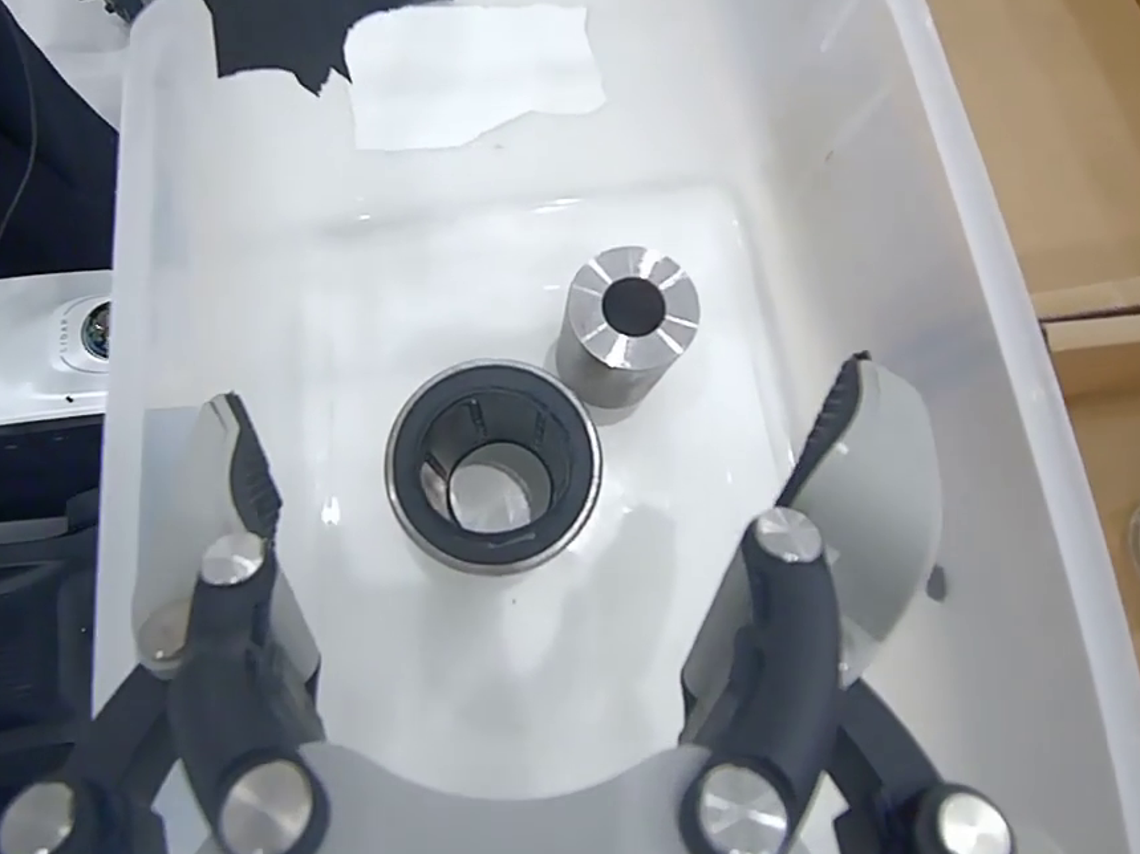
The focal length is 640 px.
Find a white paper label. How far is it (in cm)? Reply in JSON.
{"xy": [475, 73], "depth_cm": 18.2}
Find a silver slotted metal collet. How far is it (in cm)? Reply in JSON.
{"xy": [633, 329], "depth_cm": 18.3}
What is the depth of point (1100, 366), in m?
0.177
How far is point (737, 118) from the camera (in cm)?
21.5
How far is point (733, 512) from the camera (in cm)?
21.5
